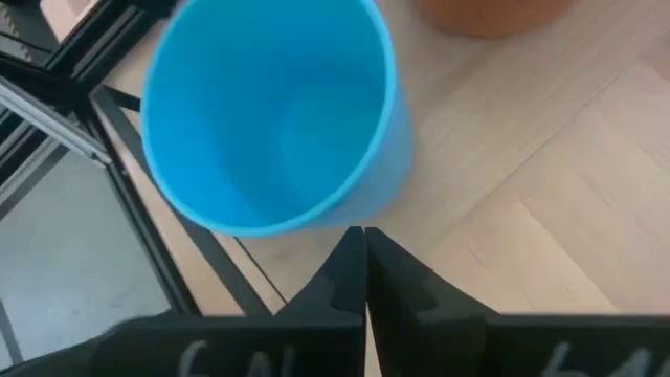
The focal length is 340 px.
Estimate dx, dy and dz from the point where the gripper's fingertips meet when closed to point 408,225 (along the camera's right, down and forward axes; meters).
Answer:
(0.030, 0.002, 0.076)

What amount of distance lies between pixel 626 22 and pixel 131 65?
1.672ft

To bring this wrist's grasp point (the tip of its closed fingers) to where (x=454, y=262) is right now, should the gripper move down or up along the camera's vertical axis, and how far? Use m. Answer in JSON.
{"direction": "down", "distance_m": 0.047}

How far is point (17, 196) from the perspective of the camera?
0.486 metres

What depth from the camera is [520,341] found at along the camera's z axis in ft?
0.117

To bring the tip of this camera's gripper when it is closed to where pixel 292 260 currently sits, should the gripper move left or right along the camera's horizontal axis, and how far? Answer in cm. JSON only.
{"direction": "left", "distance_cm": 3.4}

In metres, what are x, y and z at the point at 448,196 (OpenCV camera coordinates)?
(0.061, 0.005, 0.181)

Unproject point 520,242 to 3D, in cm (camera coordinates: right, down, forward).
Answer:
(15.6, 4.6, 28.4)

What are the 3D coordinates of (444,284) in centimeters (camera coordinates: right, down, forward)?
(2.3, 2.0, 7.0)

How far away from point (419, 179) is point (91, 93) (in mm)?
491

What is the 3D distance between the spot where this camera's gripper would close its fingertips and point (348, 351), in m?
0.074

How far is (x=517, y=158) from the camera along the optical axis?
0.567ft

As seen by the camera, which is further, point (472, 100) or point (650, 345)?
point (472, 100)

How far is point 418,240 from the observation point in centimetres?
18.3

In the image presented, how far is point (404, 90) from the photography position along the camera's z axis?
19.5 centimetres

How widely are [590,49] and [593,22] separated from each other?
14 mm

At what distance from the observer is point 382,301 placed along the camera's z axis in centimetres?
7.9

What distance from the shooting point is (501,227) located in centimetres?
29.0

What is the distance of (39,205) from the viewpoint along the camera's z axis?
471 mm

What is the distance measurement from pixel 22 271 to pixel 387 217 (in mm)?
552

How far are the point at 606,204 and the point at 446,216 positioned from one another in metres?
0.179

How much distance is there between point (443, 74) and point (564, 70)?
0.059 m

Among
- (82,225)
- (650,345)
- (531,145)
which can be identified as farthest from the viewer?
(82,225)

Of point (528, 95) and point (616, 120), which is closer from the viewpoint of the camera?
point (528, 95)

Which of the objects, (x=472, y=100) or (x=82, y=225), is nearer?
(x=472, y=100)

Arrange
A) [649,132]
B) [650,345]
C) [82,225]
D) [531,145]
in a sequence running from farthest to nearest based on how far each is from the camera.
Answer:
[82,225], [649,132], [531,145], [650,345]

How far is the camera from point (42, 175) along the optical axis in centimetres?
47.3
